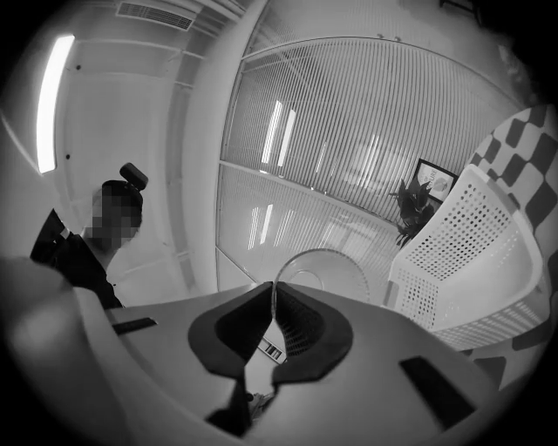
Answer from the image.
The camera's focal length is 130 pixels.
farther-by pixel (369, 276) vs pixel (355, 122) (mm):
129
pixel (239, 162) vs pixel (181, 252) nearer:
pixel (239, 162)
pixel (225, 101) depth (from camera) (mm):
1018
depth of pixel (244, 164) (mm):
1092
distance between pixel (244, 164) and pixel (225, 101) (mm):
754
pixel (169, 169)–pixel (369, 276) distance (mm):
2860
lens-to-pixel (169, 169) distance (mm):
1752
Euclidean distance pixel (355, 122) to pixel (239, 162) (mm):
956
